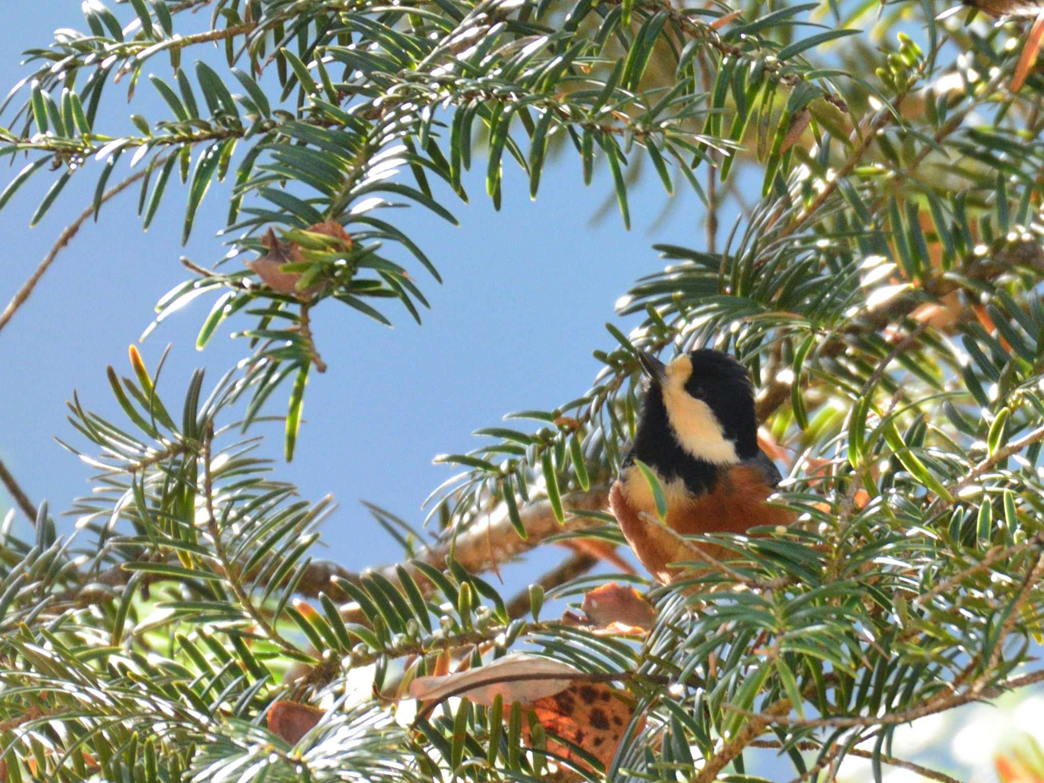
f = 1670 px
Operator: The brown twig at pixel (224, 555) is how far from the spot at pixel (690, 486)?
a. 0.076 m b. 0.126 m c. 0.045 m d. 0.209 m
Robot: d
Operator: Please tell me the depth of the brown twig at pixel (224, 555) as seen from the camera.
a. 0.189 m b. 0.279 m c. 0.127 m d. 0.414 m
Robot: d
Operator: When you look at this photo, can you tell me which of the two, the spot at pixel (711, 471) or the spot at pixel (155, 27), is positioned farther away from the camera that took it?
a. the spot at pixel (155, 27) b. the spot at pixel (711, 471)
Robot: b
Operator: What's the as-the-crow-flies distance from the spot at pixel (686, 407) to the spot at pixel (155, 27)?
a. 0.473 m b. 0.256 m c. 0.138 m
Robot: b
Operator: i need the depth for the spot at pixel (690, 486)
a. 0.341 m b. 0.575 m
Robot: b
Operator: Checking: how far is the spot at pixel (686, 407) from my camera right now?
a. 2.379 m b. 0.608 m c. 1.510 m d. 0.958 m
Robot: b
